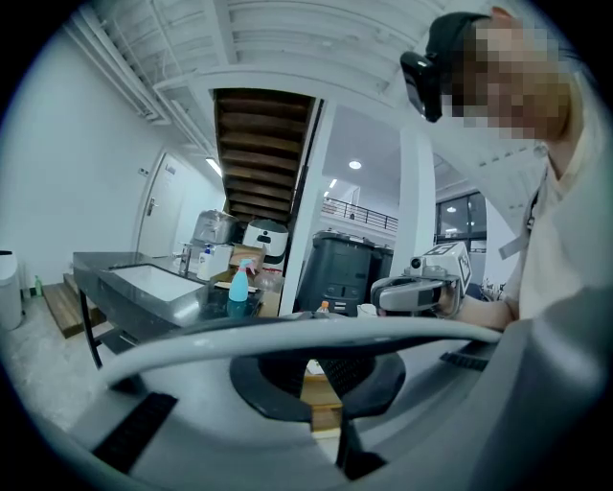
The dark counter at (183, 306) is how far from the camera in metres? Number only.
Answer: 0.37
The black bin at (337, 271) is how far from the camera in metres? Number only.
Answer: 1.22
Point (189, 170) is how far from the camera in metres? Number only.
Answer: 2.50
